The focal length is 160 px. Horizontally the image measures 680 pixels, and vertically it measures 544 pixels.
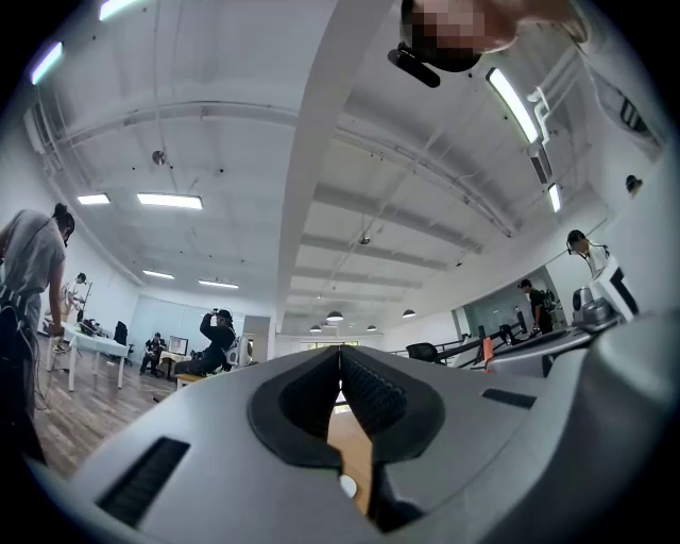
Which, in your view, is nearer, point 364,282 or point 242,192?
point 242,192

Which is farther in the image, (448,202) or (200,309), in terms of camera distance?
(200,309)

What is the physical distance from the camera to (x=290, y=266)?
6.519 ft

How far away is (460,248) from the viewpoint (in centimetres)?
430.7

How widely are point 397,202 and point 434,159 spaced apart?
3.742 feet

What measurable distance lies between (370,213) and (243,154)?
2.52 metres

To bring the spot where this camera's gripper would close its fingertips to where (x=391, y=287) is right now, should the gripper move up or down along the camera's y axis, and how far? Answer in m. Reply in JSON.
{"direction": "down", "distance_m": 0.705}

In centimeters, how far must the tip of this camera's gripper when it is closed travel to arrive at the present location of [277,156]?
293.1

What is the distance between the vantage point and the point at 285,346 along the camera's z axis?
662.7cm

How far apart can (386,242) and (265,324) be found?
503.0 cm

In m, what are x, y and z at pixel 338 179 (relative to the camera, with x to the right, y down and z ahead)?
(-0.012, -1.601, 2.603)

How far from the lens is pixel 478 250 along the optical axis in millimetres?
4655

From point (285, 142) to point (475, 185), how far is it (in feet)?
11.36

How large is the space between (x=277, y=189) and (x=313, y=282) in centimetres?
375.2

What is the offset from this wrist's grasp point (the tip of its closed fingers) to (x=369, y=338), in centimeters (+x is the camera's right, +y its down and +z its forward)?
(148.5, 334.7, 743.2)

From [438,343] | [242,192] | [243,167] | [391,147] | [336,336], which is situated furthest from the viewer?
[336,336]

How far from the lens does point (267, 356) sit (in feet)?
16.59

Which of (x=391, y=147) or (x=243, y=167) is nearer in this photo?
(x=391, y=147)

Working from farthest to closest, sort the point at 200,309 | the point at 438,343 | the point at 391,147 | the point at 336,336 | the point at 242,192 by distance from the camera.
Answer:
the point at 336,336
the point at 438,343
the point at 200,309
the point at 242,192
the point at 391,147

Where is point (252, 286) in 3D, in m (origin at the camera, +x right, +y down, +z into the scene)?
(-3.267, 0.618, 5.619)

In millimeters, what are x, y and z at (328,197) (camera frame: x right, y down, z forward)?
(-191, -1365, 2846)

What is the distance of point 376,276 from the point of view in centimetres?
616.7

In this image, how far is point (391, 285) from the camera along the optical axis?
636.9 centimetres

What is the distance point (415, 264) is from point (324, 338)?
5136 millimetres

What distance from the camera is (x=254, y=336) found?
5.16 m

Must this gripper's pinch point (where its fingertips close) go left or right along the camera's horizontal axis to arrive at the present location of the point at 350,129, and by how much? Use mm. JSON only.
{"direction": "right", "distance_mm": 132}

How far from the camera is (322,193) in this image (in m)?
2.81
